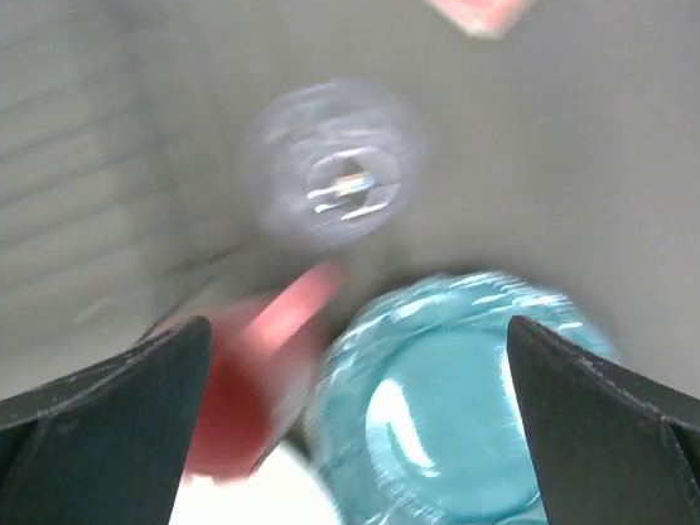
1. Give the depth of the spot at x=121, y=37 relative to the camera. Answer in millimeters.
approx. 373 mm
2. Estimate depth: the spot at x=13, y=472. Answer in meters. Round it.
approx. 0.07 m
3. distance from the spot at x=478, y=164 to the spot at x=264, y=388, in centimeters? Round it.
approx. 21 cm
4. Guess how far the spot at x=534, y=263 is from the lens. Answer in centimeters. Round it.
approx. 33 cm
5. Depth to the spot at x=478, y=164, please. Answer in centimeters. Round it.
approx. 33 cm
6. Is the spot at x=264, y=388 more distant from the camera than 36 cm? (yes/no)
no
